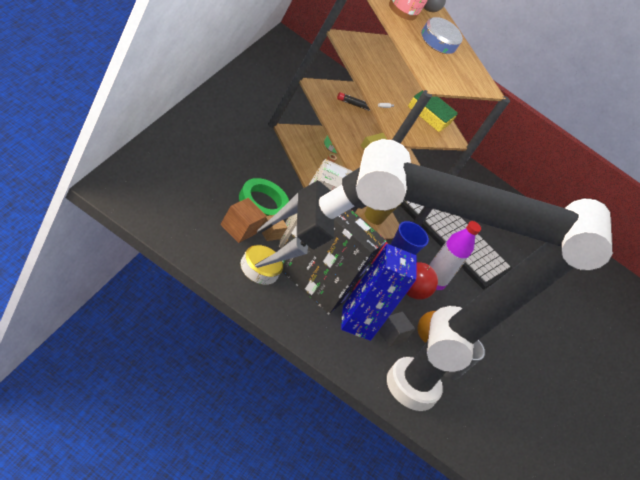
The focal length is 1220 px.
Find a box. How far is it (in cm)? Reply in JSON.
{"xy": [379, 292], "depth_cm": 247.1}
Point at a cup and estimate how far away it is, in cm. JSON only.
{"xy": [410, 238], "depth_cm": 279.5}
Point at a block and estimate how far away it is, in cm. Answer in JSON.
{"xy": [243, 220], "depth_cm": 256.5}
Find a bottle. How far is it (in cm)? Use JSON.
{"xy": [454, 254], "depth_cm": 270.6}
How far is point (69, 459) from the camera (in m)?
2.983
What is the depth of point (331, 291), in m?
2.537
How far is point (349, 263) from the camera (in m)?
2.482
